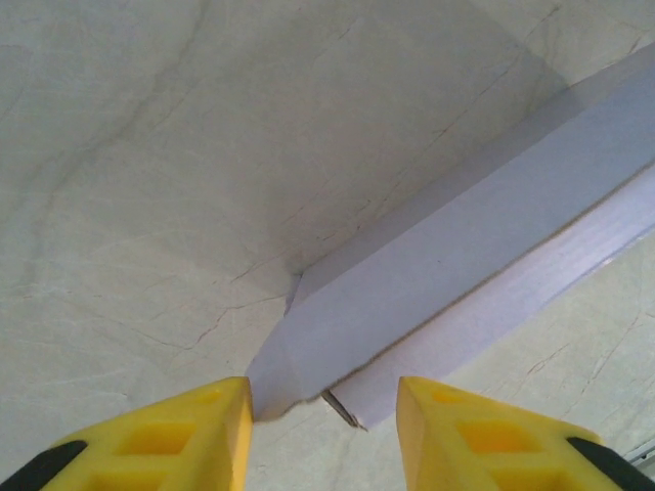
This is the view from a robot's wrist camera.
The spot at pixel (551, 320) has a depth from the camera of 256 mm.
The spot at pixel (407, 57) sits 231 mm from the camera.
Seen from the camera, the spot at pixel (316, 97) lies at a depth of 230 mm.
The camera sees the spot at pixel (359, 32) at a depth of 227 mm.
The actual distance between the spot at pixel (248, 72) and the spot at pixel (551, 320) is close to 241 mm.
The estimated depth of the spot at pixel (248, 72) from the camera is 226 mm.
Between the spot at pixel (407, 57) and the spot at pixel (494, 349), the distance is 187 mm.
